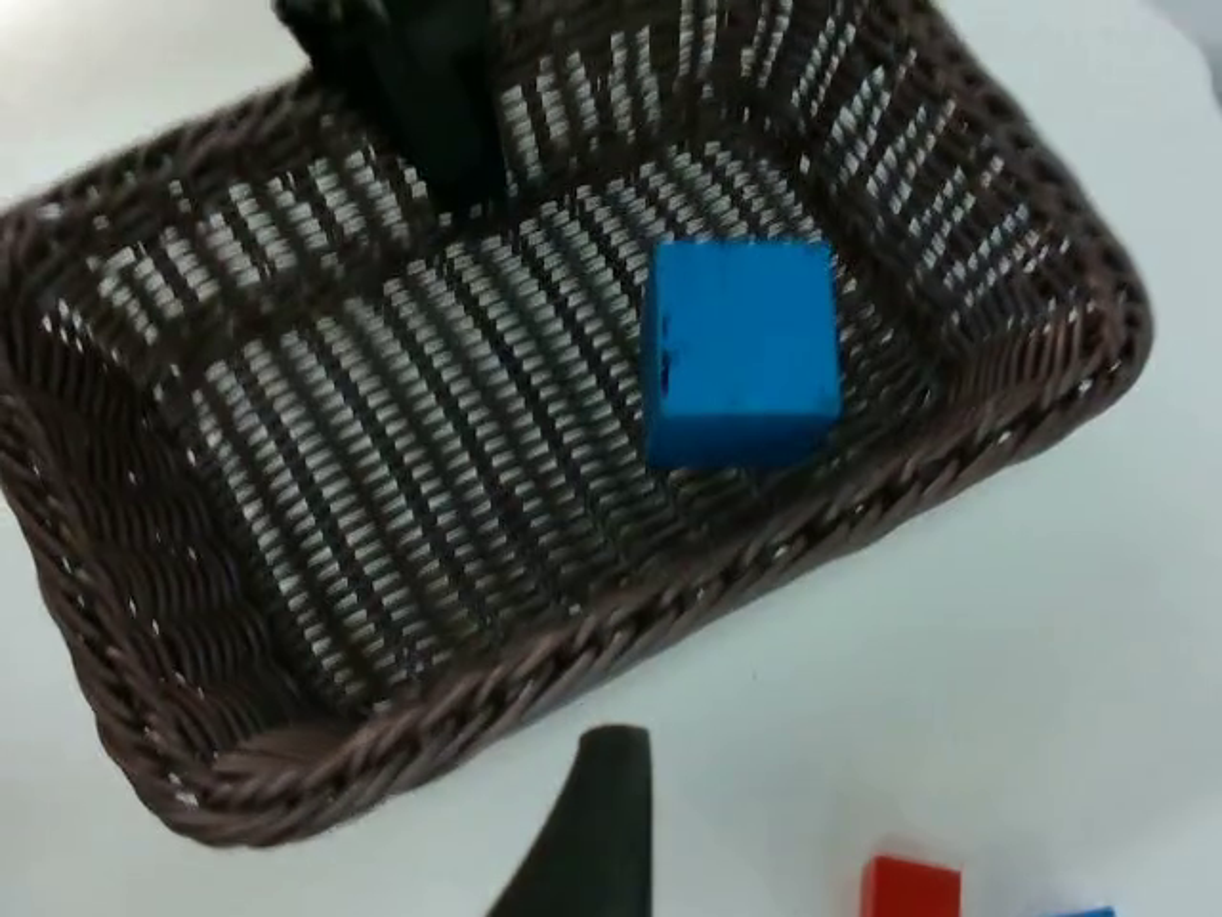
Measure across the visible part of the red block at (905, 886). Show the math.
Physical span ≈ 3.1 cm
Edge pixels: (863, 886), (959, 886)
Span in the image = 959 - 863 = 96 px
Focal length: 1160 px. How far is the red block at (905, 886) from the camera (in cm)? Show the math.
Distance = focal length * physical span / span in the image = 1160 * 3.1 / 96 = 37.5 cm
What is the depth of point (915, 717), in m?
0.451
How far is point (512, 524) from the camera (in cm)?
44.9
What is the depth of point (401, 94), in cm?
31.7
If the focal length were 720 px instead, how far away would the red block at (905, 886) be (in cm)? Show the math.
Distance = focal length * physical span / span in the image = 720 * 3.1 / 96 = 23.2 cm
